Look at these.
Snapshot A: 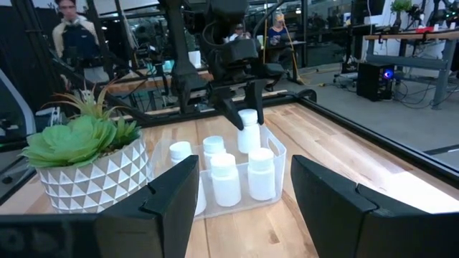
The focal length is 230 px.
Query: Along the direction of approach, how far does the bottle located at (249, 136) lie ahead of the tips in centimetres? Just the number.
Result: 27
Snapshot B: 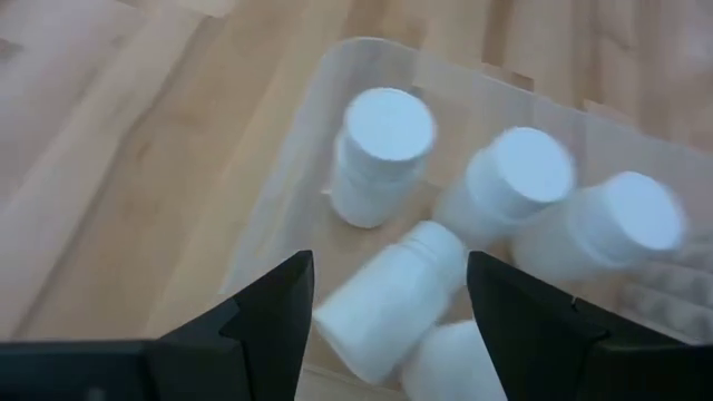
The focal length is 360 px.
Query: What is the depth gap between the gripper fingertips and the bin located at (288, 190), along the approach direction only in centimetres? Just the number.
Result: 10
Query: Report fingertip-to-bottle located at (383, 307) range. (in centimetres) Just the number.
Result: 5
